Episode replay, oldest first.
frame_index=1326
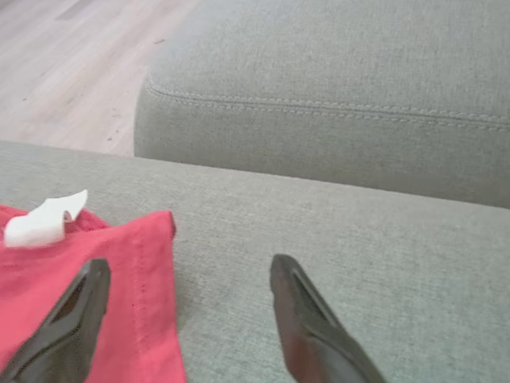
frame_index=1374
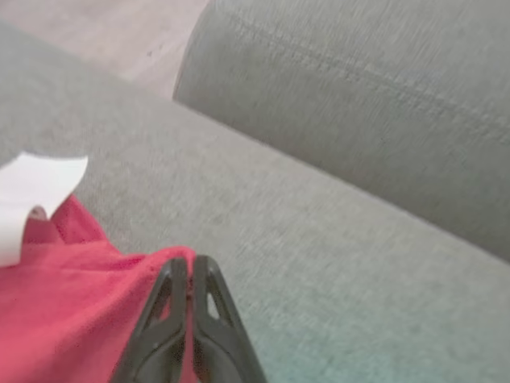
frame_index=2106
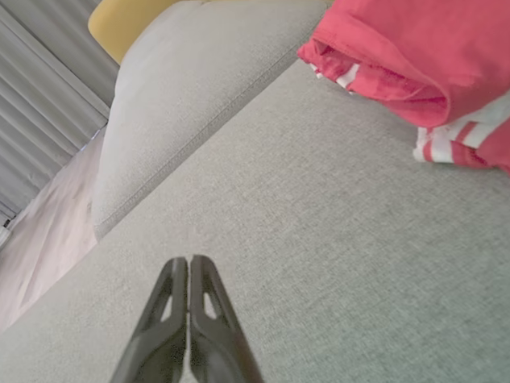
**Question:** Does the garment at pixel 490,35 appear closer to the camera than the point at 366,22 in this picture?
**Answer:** Yes

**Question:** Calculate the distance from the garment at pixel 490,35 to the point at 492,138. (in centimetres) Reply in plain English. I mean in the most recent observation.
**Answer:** Between the garment at pixel 490,35 and the point at 492,138, the distance is 4.0 cm.

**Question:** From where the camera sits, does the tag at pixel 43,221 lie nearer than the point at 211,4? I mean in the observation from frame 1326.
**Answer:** Yes

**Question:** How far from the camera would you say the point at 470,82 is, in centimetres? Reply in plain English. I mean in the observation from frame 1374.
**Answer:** The distance from the camera to the point at 470,82 is 25.4 cm.

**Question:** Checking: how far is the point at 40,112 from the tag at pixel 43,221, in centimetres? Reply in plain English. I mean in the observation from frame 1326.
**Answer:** The distance of the point at 40,112 from the tag at pixel 43,221 is about 104.0 cm.

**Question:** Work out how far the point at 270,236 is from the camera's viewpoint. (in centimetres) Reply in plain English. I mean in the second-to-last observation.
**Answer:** The depth of the point at 270,236 is 14.9 cm.

